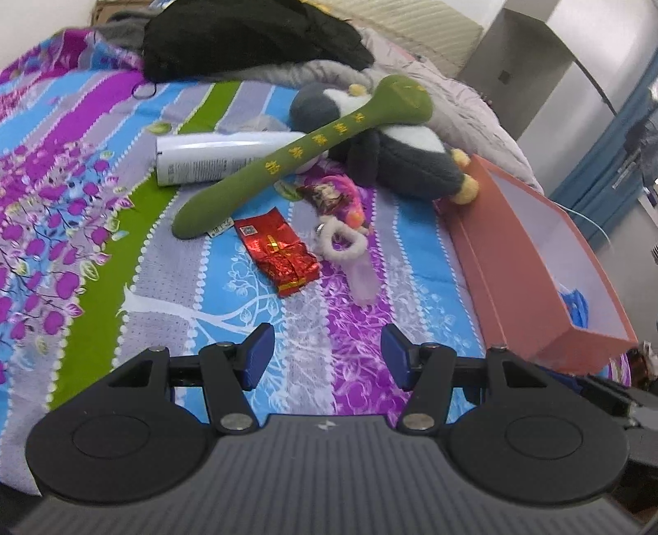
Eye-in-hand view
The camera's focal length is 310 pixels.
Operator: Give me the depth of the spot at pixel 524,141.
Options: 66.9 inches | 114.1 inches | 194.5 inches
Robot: 66.9 inches
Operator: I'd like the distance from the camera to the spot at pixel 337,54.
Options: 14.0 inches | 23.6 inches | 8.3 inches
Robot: 23.6 inches
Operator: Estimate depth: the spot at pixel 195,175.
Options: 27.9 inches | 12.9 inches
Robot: 12.9 inches
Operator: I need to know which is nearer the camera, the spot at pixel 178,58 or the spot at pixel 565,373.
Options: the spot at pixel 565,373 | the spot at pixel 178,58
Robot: the spot at pixel 565,373
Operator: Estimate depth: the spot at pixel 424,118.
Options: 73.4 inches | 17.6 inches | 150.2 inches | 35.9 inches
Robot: 17.6 inches
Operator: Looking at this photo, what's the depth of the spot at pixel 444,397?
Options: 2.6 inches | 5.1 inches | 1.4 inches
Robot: 2.6 inches
